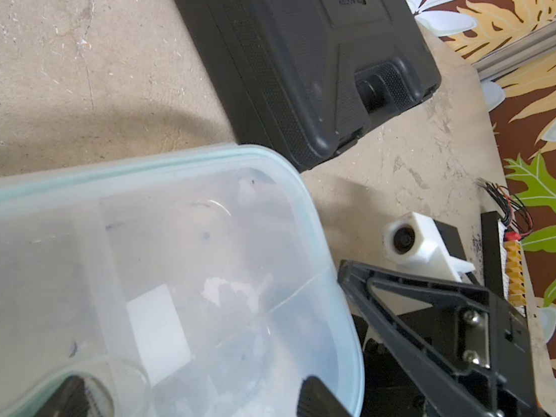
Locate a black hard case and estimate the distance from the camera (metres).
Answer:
(298, 32), 0.224 metres

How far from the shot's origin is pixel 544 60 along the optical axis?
732mm

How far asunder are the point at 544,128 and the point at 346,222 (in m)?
0.569

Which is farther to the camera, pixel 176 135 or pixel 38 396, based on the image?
pixel 176 135

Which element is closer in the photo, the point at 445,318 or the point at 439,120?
the point at 445,318

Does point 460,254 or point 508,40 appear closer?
point 460,254

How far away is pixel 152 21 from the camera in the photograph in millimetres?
225

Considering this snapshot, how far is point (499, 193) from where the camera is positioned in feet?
1.825

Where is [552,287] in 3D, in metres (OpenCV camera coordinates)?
(0.429, 0.120, 0.667)

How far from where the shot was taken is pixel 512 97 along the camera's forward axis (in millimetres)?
757

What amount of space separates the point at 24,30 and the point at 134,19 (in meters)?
0.074

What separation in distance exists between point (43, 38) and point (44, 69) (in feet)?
0.061

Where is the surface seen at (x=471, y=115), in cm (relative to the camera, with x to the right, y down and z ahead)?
(29.8, -14.0, 63.0)

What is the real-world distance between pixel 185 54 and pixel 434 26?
0.568 metres

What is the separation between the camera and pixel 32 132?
0.153 meters

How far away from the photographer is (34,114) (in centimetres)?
15.6

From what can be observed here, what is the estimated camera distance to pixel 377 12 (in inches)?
12.31

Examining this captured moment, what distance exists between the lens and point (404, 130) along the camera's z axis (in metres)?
0.453
